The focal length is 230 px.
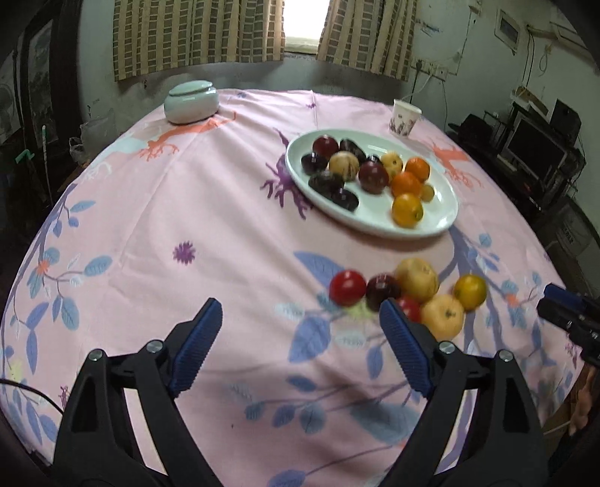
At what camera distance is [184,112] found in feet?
1.350

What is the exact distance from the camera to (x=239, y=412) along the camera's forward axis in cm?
12.2

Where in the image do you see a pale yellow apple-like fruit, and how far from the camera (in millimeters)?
[444,315], 158 millimeters

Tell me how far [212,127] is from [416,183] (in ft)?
1.281

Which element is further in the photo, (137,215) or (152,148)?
(152,148)

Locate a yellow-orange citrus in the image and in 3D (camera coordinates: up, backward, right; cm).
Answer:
(408,210), at (3.1, -23.6, 12.1)

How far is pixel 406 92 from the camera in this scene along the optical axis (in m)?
0.990

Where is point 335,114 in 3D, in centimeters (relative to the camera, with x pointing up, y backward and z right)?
(31.6, -52.4, 9.0)

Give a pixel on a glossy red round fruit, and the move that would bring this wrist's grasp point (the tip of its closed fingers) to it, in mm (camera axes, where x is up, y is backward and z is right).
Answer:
[348,287], offset (-5, -49, 39)

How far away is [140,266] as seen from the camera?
0.619 ft

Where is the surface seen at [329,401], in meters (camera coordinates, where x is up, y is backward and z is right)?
(-0.117, -0.134, 0.021)

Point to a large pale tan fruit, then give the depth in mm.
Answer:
(417, 279), 181 mm

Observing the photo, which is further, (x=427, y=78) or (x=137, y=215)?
(x=427, y=78)

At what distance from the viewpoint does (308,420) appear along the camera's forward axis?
0.405ft

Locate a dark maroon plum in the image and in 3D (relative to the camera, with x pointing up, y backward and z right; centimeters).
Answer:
(383, 290), at (-4.4, -18.0, 6.9)

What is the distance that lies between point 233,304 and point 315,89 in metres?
1.171

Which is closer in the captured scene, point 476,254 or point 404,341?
point 404,341

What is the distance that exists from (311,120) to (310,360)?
485mm

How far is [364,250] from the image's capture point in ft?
0.768

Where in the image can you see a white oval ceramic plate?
(379, 221)

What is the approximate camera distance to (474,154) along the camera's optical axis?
37.19 inches

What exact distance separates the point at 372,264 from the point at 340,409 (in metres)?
0.142

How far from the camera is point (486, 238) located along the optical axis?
272 mm
